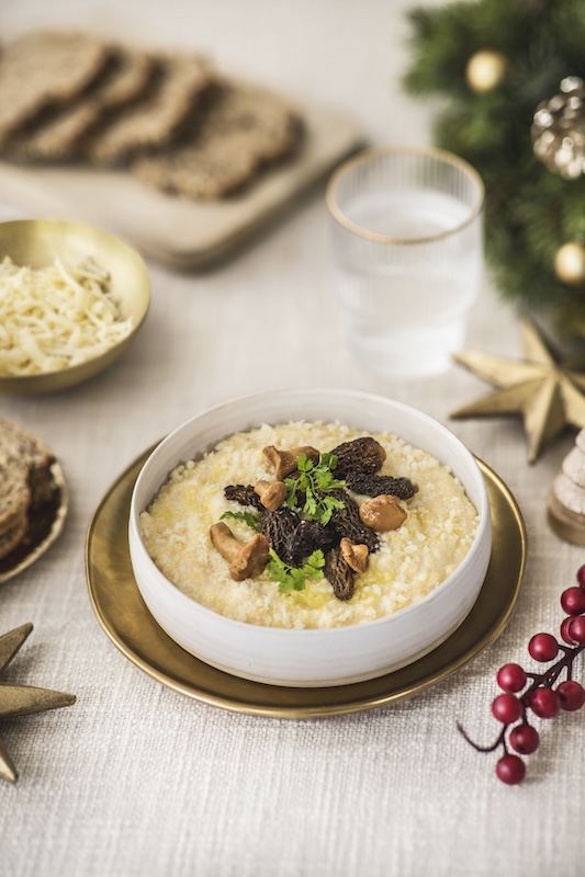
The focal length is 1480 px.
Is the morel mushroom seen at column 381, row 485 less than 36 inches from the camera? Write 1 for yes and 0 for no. 1
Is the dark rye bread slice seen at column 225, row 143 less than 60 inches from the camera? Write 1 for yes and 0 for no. 1
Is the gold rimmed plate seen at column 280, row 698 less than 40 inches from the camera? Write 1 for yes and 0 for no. 1
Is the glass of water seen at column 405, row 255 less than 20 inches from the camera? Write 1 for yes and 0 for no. 0
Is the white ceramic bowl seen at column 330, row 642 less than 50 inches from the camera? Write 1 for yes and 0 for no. 1
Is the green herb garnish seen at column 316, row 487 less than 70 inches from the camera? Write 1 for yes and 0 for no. 1
